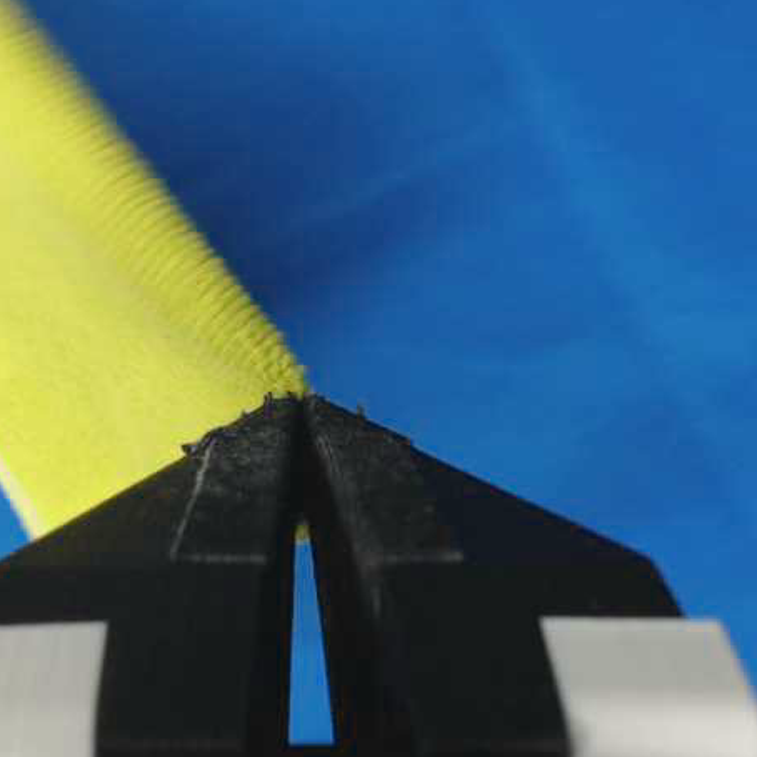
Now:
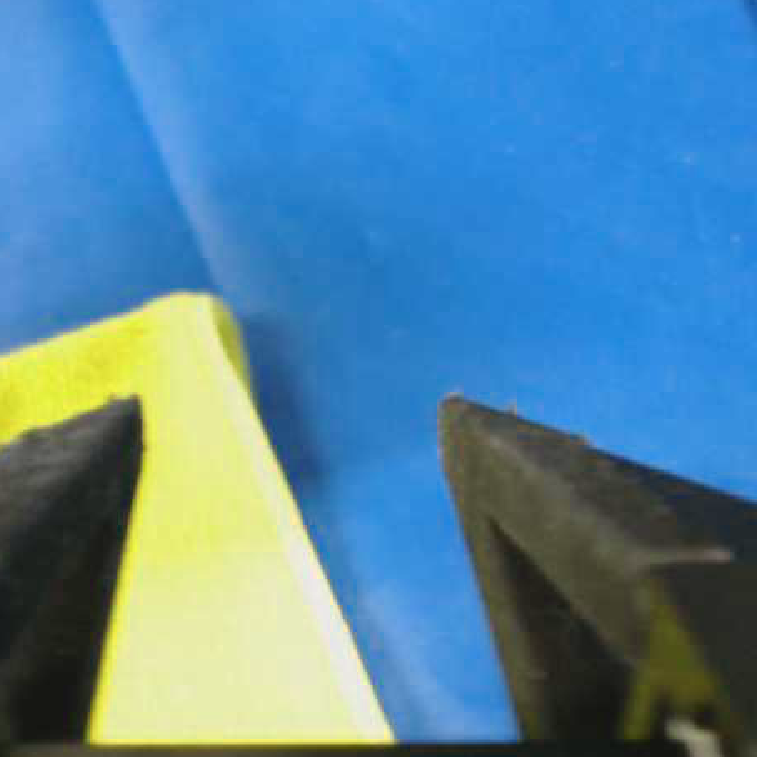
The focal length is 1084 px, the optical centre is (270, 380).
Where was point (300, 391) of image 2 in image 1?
out of view
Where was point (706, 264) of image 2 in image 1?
out of view
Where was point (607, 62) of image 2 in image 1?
out of view
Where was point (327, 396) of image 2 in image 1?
out of view
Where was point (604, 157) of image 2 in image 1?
out of view
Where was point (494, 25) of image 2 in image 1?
out of view
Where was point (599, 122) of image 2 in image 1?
out of view
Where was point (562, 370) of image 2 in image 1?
out of view
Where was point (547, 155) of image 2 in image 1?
out of view
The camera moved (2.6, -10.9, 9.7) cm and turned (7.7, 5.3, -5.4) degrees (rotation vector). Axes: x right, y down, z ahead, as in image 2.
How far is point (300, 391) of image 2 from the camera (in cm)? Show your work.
Match in image 1: out of view, so can't triangulate
Depth ≈ 27.5 cm
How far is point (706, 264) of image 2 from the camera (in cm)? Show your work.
Match in image 1: out of view, so can't triangulate
Depth ≈ 29.5 cm
